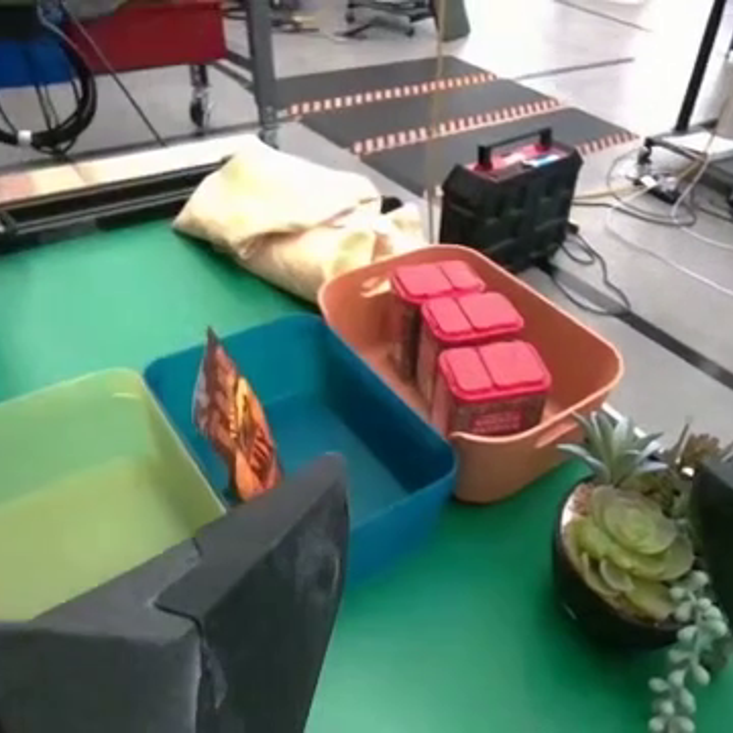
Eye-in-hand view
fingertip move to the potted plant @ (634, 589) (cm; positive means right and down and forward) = (+7.5, +16.4, +17.9)
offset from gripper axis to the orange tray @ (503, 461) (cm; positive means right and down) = (+1.4, +13.6)
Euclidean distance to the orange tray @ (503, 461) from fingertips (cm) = 29.5
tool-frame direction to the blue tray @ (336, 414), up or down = down
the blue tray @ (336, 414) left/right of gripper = left
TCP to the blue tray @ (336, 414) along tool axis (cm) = 35.4
